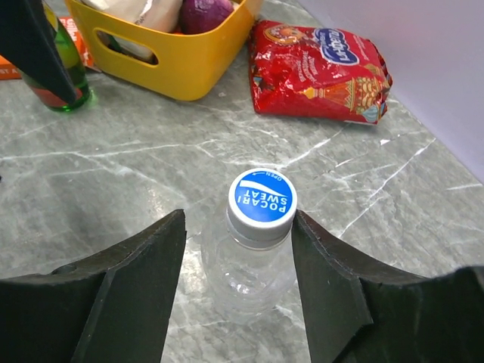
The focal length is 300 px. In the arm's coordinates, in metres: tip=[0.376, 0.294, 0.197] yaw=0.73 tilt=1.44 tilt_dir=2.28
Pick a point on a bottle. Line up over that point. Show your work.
Bottle: pixel (254, 224)
Going straight down, the gripper lands at: (236, 219)
Offset right in the image ≈ 0.009 m
Offset up in the image ≈ -0.003 m
Image right, in the arm's axes = (cos(yaw), sin(yaw)) = (cos(0.73), sin(0.73)) = (0.745, 0.667)
Image up, in the arm's axes = (-sin(yaw), cos(yaw)) = (-0.667, 0.745)
Move = offset right * image right + offset up * image up = 0.009 * (0.745, 0.667) + (-0.003) * (-0.667, 0.745) = (0.009, 0.004) m
New position = tip + move = (0.376, 0.294) + (0.009, 0.004) = (0.385, 0.298) m
Distance to move = sqrt(0.009^2 + 0.004^2) = 0.010 m
Lined up before moving (within 0.02 m)? 0.010 < 0.02, so yes
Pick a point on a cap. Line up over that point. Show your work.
Cap: pixel (262, 197)
Going straight down, the gripper lands at: (236, 219)
Offset right in the image ≈ 0.014 m
Offset up in the image ≈ 0.014 m
Image right, in the arm's axes = (cos(yaw), sin(yaw)) = (cos(0.73), sin(0.73)) = (0.745, 0.667)
Image up, in the arm's axes = (-sin(yaw), cos(yaw)) = (-0.667, 0.745)
Move = offset right * image right + offset up * image up = 0.014 * (0.745, 0.667) + 0.014 * (-0.667, 0.745) = (0.001, 0.020) m
New position = tip + move = (0.376, 0.294) + (0.001, 0.020) = (0.377, 0.314) m
Distance to move = sqrt(0.001^2 + 0.020^2) = 0.02002 m
Lined up before moving (within 0.02 m)? 0.02002 >= 0.02, so no
